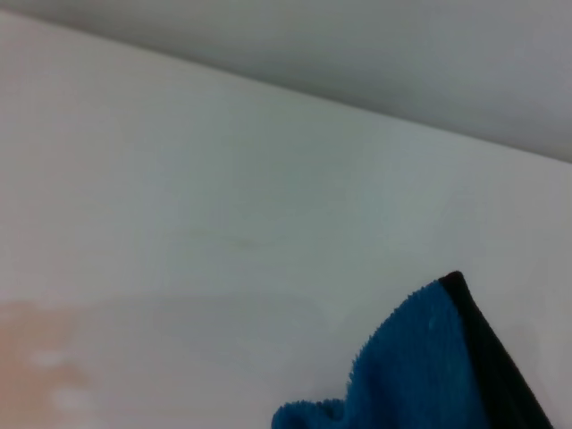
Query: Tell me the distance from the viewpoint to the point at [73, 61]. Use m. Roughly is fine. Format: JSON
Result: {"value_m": 0.36}
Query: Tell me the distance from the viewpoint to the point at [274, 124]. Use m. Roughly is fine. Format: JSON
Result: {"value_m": 0.32}
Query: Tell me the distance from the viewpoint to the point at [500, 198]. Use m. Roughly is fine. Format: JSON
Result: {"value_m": 0.34}
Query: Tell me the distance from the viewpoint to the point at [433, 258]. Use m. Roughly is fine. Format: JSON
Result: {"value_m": 0.30}
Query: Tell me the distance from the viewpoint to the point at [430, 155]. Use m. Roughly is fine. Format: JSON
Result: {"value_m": 0.35}
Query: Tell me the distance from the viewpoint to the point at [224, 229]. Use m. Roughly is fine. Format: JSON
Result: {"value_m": 0.28}
